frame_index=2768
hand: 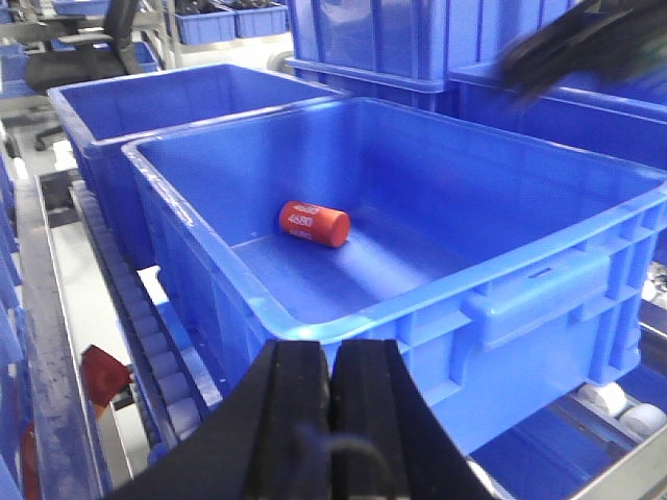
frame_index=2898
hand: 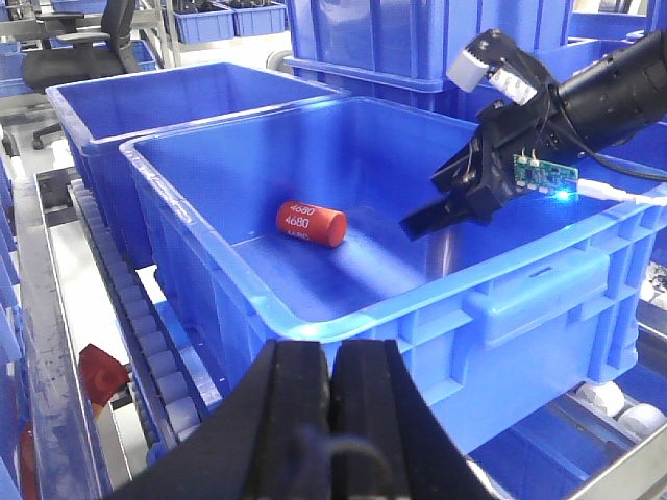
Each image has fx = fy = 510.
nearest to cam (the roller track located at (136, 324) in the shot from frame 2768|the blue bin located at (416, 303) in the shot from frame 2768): The blue bin.
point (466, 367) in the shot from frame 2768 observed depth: 11.7 inches.
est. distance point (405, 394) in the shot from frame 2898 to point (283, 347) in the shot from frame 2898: 1.1 inches.
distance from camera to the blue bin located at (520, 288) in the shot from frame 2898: 11.4 inches.
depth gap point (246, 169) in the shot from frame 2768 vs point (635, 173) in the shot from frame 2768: 9.0 inches.
